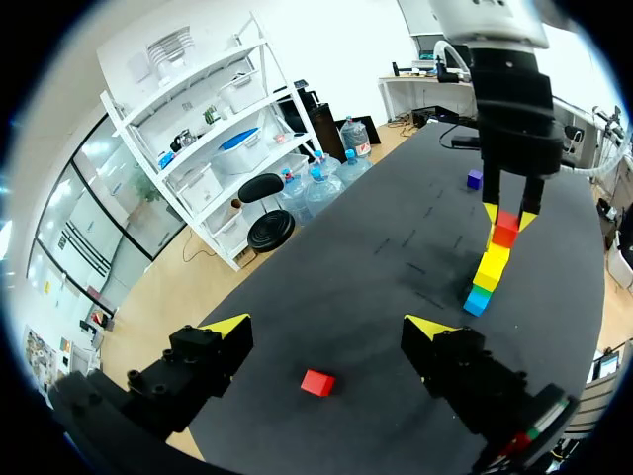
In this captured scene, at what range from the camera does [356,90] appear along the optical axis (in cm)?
204.8

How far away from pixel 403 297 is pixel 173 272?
2.620m

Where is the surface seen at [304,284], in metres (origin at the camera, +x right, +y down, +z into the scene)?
(-0.040, 0.077, 0.370)

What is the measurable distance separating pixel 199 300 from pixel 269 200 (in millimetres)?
1114

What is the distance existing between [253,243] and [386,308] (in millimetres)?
1009

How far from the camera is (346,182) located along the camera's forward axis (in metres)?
1.312

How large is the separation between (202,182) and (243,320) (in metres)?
1.388

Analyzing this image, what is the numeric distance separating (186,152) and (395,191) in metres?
1.246

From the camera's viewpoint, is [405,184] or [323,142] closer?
[405,184]

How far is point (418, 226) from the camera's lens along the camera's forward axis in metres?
0.367

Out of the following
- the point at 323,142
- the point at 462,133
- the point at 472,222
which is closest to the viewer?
the point at 472,222

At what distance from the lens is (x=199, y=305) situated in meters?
1.531

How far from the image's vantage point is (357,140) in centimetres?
191.7

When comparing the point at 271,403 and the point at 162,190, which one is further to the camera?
the point at 162,190

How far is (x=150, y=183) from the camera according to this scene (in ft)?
7.073

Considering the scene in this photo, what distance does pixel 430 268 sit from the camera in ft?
0.997

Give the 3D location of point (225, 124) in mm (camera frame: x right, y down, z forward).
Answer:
(-663, -772, 1092)

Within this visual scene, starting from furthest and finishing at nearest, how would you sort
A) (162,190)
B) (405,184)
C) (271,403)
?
(162,190) > (405,184) > (271,403)

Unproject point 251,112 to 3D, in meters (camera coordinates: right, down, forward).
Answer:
(-0.506, -0.881, 1.154)

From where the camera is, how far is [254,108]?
114.6cm

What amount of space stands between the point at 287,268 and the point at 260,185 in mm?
915

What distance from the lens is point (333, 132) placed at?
1.810 metres

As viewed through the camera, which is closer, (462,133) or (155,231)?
(462,133)
